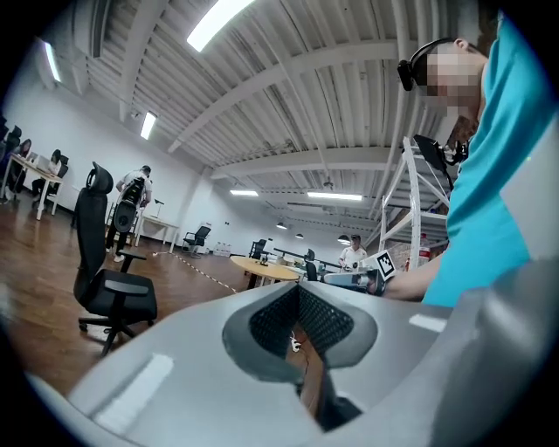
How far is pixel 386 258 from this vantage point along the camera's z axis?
0.29 metres

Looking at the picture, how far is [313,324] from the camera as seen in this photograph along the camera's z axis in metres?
0.08

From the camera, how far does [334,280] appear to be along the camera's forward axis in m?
0.29

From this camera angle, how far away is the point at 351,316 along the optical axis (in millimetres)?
54
